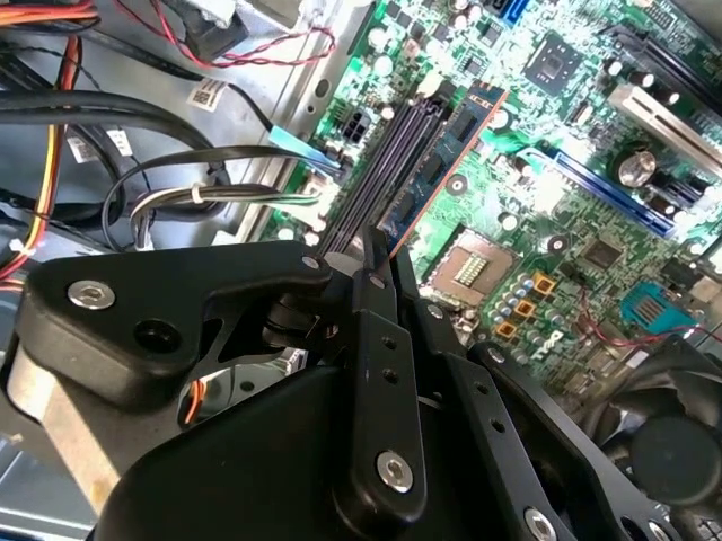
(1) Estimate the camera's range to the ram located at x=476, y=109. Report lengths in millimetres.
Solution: ~144 mm.
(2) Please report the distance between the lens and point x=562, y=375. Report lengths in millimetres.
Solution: ~313 mm.
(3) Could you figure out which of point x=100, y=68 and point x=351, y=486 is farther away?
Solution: Point x=100, y=68.
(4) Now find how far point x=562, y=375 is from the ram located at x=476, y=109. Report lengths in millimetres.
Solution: ~236 mm.
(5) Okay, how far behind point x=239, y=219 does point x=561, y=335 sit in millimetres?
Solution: ~47 mm.
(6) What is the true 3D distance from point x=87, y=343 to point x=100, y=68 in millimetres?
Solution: ~196 mm.
